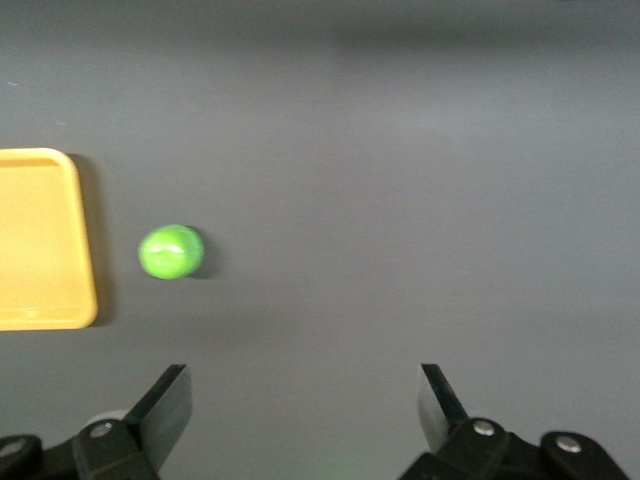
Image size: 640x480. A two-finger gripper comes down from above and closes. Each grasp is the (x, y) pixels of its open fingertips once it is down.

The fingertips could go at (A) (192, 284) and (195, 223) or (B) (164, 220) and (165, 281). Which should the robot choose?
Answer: B

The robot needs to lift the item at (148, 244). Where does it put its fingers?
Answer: [[156, 223], [188, 280]]

